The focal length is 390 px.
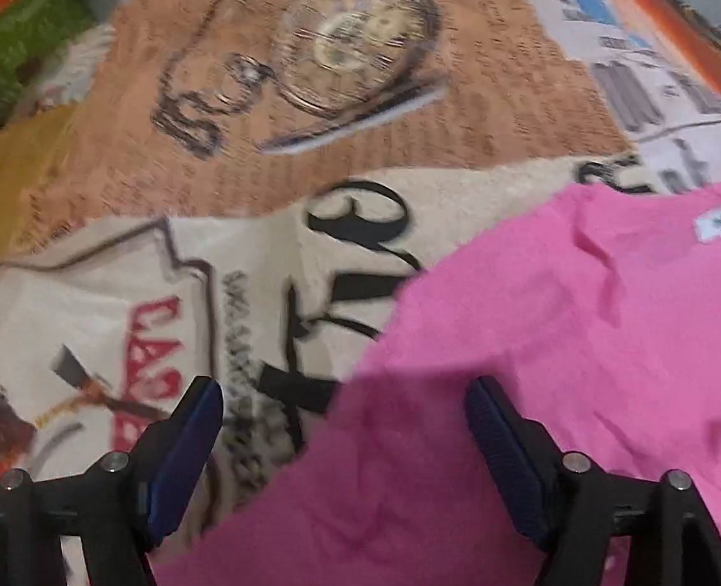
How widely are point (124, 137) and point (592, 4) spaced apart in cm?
41.5

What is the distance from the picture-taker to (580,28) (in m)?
0.215

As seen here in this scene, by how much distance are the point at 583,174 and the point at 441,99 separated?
9.1cm

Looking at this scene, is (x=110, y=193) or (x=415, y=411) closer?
(x=415, y=411)

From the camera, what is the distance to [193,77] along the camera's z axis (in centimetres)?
24.9

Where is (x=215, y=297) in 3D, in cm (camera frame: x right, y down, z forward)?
(-7.6, 0.3, 19.5)

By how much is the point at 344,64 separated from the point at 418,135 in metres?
0.087

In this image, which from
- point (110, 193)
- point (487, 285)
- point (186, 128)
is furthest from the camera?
point (186, 128)

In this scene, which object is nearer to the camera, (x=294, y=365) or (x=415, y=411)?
(x=415, y=411)

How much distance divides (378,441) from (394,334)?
3.4 centimetres

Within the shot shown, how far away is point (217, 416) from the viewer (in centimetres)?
10.5

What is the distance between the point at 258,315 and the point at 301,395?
5.1 centimetres

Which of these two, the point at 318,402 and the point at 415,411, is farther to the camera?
the point at 318,402

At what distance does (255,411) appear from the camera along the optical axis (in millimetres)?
146

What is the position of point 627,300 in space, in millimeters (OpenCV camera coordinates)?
(89, 3, 110)

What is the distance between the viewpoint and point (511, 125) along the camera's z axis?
18.4 centimetres

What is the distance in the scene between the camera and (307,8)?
0.244 m

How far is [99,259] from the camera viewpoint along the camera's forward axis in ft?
0.660

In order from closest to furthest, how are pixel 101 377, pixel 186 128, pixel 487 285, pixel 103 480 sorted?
pixel 103 480, pixel 487 285, pixel 101 377, pixel 186 128

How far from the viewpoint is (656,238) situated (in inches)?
4.85

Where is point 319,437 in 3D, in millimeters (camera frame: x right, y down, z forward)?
(-13, 48, 124)

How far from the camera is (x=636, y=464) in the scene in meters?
0.079

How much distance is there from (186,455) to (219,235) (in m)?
0.157
